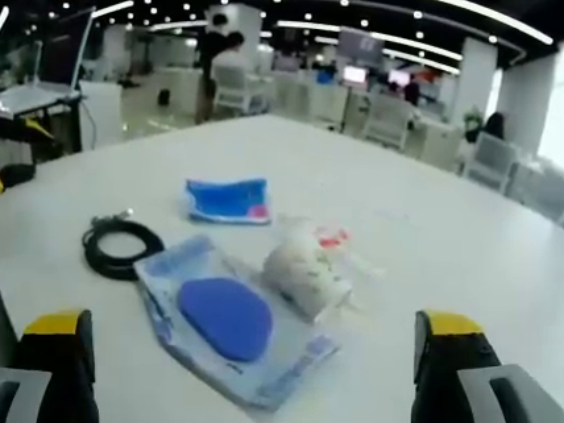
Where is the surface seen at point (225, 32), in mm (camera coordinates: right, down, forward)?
(-705, -2422, 3173)

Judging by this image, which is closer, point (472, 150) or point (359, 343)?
point (359, 343)

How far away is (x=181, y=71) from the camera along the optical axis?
163.47 inches

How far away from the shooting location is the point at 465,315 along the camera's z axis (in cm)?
31.2

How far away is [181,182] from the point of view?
1.689 ft

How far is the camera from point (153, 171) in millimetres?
537

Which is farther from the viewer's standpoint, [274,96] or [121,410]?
[274,96]

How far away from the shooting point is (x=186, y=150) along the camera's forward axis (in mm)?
678

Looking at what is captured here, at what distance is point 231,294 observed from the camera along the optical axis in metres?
0.284

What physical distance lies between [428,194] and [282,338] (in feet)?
2.056

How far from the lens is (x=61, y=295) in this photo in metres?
0.226

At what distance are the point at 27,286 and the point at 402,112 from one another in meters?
3.251

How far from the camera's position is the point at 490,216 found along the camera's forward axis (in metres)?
0.648

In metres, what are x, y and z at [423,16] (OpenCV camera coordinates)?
(2.722, -3.438, 3.698)

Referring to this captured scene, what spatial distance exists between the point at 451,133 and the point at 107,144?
327.7 cm

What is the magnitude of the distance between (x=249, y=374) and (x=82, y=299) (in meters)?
0.192

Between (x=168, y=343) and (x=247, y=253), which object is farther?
(x=247, y=253)

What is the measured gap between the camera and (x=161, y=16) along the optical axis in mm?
4185

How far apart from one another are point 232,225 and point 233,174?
201 millimetres

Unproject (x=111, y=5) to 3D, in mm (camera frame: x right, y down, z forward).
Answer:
(-3140, -3901, 3484)

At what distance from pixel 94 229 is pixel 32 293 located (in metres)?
0.129

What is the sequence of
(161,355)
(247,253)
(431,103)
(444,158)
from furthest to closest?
(431,103)
(444,158)
(247,253)
(161,355)

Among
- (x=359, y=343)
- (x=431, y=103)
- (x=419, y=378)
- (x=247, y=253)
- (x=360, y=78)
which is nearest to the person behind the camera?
(x=419, y=378)
